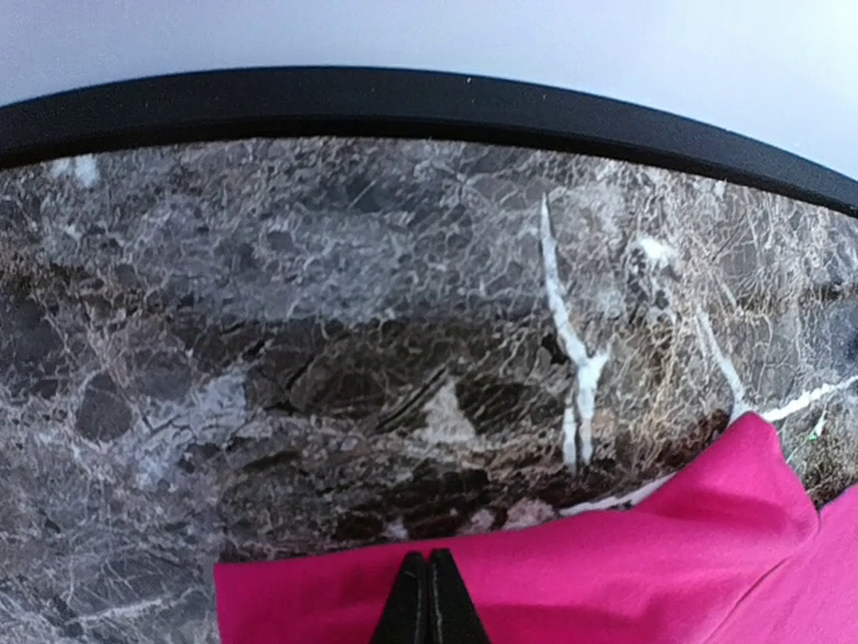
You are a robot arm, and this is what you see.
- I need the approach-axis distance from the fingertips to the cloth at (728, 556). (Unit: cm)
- 0.7 centimeters
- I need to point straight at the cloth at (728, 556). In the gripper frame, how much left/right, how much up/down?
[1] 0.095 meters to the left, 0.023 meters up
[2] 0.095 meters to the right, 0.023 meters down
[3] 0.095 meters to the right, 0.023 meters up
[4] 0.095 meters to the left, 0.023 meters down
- 2
